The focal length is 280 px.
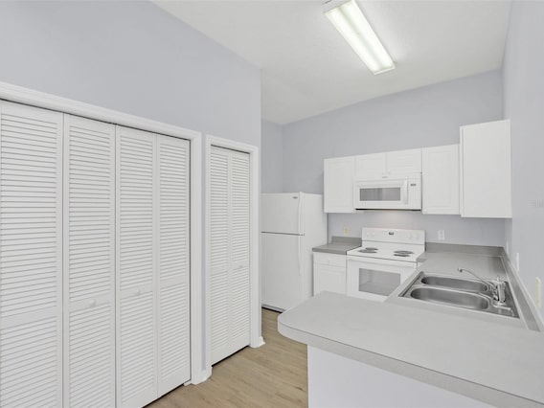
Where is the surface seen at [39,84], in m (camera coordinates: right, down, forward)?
(-1.24, -0.64, 1.44)

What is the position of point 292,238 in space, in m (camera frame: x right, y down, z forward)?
(0.27, 0.46, 3.83)

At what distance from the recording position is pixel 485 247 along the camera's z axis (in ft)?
10.6

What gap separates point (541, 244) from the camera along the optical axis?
1175 mm

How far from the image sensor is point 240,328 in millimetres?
2824

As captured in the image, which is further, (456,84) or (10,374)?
(456,84)

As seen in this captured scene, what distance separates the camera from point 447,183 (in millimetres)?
3102

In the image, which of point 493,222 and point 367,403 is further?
point 493,222

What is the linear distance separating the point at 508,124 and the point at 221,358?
3.22 m

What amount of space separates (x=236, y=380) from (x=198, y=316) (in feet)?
2.04

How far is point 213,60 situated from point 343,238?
115 inches

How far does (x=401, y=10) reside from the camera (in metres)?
2.14

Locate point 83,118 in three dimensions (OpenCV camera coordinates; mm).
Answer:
(-1162, -528, 1681)

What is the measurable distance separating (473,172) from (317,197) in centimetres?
185

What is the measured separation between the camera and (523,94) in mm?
1661

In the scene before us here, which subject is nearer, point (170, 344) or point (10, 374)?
point (10, 374)

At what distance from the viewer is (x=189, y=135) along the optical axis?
2246 mm

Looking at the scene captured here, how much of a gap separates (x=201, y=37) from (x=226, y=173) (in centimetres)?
118

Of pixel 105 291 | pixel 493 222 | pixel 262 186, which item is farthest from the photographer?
pixel 262 186

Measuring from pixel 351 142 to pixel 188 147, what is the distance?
267cm

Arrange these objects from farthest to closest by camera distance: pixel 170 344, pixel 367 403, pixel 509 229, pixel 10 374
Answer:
pixel 509 229, pixel 170 344, pixel 10 374, pixel 367 403

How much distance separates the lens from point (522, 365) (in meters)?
0.83

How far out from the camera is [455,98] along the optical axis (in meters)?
3.39
